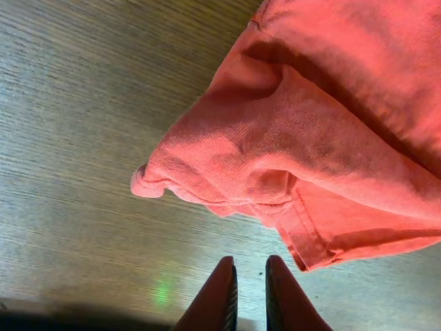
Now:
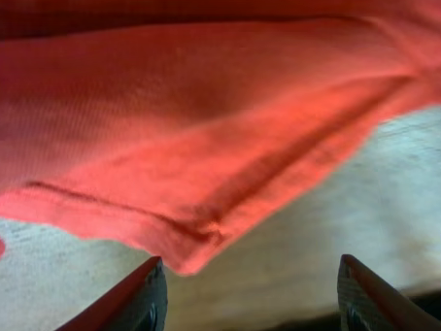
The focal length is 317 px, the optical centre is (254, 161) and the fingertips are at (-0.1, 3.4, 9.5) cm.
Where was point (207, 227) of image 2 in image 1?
[337, 250]
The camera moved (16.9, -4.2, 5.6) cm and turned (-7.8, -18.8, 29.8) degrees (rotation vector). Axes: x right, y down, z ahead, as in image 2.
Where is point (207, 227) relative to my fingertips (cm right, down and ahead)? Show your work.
Same point in image 1: (337, 250)
Lens distortion: small
Without the rotation = (337, 250) rotated by (7.8, 18.8, -29.8) degrees = (485, 128)
Parallax in x = 485 − 207 = 278 px
Pixels from centre = 485 − 254 = 231 px
Depth = (focal length × move right − pixels from centre × move ahead) / parallax = (317 × 16.9 − 231 × 5.6) / 278 = (5357.3 − 1293.6) / 278 = 4063.7 / 278 = 14.6 cm
Right of the camera = (x − centre x) × depth / focal length = (207 − 254) × 14.6 / 317 = -2.2 cm
Down from the camera = (y − centre y) × depth / focal length = (227 − 161) × 14.6 / 317 = 3.0 cm
Offset = (right, down, depth) − fingertips = (-2.2, 3.0, 14.6) − (-0.1, 3.4, 9.5) = (-2.1, -0.4, 5.1) cm
Between the fingers? no
